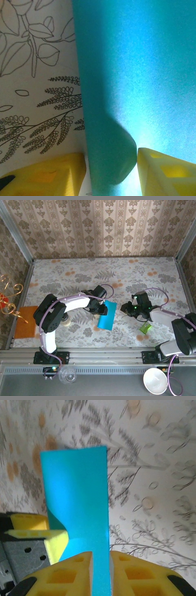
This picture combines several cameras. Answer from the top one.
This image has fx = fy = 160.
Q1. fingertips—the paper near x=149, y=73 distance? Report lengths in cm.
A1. The gap from the gripper tips to the paper near x=149, y=73 is around 5.3 centimetres.

